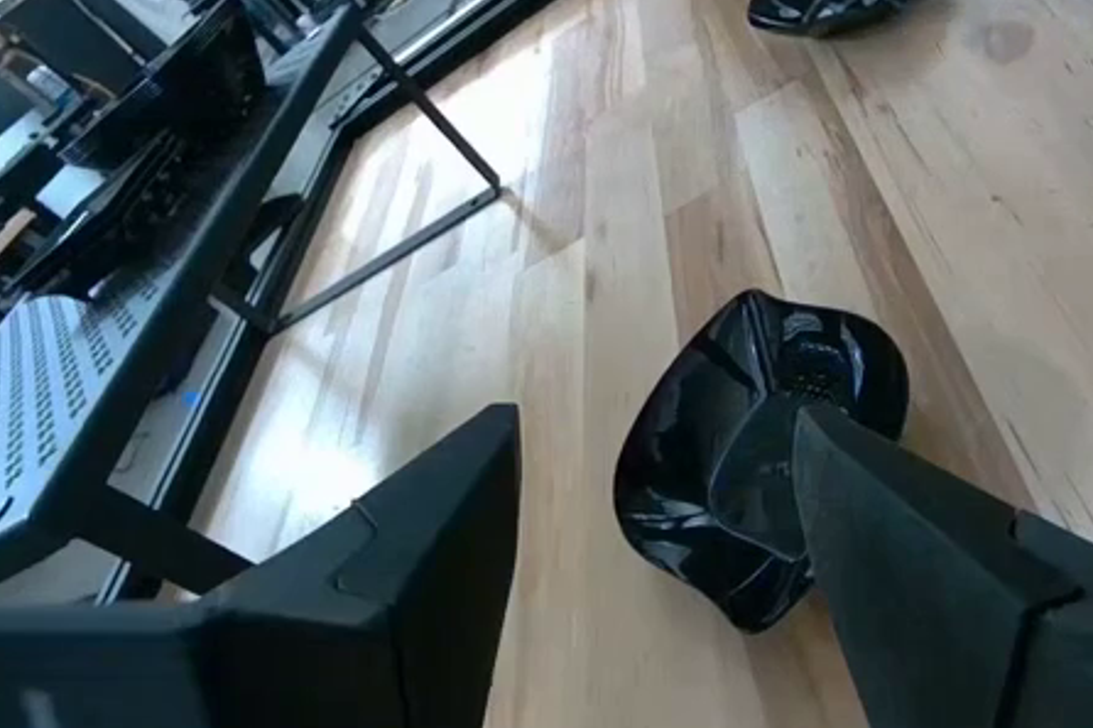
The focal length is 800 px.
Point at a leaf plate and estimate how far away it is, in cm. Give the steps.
Pixel: (753, 439)
Opposite edges: (678, 577), (836, 309)
Size in the image = √((836 - 678)² + (577 - 309)²) = 311 px
Physical size ≈ 8.8 cm
Distance = focal length × physical size / size in the image = 800 × 8.8 / 311 = 22.6 cm
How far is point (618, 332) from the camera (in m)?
0.329
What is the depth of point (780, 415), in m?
0.243
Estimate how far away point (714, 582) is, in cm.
20.0
